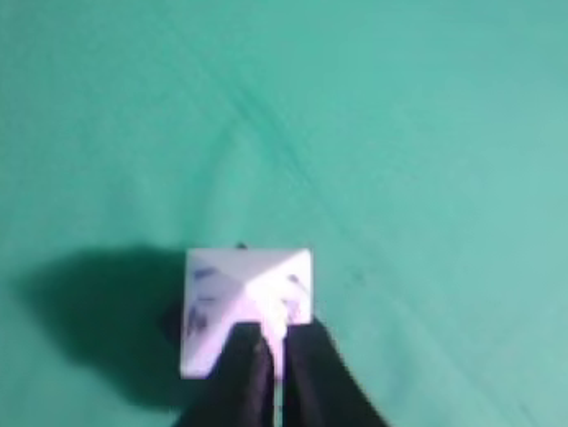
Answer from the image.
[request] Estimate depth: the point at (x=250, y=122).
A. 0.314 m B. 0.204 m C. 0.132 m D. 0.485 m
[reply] D.
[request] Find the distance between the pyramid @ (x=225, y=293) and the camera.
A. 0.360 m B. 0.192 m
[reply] A.
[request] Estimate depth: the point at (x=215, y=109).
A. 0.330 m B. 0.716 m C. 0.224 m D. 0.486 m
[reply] D.
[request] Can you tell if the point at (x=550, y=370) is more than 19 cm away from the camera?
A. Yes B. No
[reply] A.
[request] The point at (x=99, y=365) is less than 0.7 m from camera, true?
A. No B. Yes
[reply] B.
